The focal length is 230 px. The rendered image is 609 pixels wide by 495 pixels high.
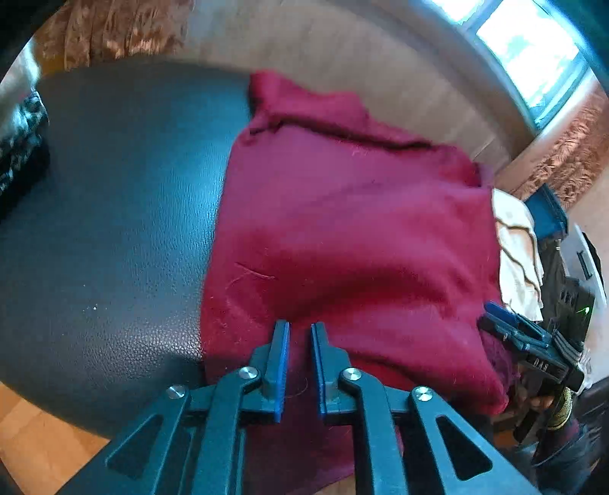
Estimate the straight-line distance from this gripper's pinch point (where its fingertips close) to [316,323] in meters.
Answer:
0.013

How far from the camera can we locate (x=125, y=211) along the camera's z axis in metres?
0.120

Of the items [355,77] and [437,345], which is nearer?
[437,345]

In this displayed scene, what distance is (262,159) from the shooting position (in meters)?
0.191

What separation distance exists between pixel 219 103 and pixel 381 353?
0.301 m

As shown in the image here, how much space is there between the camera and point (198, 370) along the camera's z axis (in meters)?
0.104

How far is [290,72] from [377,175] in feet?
1.613

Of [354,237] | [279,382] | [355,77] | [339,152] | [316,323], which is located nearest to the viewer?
[279,382]

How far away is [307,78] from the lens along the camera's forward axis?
19.45 inches

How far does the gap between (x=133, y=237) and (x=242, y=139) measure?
0.142 meters

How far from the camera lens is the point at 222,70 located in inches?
11.31

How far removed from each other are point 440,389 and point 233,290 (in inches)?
5.87

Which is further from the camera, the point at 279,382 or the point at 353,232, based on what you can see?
the point at 353,232

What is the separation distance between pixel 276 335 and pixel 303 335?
22 mm

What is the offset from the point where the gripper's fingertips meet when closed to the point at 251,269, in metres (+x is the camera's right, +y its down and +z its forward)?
(-0.029, -0.033, 0.006)

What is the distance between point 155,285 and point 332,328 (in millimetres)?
103

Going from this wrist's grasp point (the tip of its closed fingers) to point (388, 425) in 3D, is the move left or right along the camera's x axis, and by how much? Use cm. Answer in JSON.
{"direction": "right", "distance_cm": 2.6}

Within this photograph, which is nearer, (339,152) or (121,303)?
(121,303)

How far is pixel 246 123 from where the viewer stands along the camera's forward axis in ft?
0.717

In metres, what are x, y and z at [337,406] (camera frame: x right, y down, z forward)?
(0.012, 0.047, 0.069)

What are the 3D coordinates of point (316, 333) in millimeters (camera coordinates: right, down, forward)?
(7, 33, 114)

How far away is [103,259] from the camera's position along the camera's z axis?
0.332 ft

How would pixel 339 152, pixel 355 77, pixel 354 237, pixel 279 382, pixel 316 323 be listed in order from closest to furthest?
pixel 279 382
pixel 316 323
pixel 354 237
pixel 339 152
pixel 355 77

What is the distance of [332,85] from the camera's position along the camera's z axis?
1.691 ft

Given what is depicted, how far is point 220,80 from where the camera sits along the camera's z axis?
0.260 m

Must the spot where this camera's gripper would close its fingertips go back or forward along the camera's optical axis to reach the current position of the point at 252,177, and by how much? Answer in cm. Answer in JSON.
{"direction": "forward", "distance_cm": 4.5}

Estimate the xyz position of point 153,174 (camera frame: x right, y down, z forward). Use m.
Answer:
(-0.110, -0.069, 0.142)
